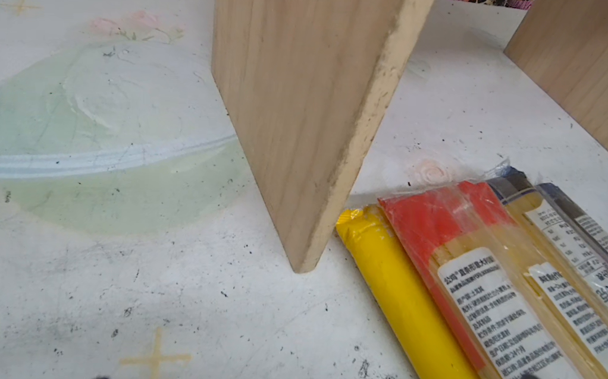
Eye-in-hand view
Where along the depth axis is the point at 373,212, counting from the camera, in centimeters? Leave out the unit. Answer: 25.7
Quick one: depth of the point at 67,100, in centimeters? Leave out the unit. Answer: 30.2
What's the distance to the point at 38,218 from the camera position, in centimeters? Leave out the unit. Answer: 24.1
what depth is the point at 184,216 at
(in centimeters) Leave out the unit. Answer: 26.3
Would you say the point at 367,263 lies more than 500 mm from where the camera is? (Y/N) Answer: N
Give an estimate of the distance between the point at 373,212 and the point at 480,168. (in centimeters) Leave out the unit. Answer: 16.0
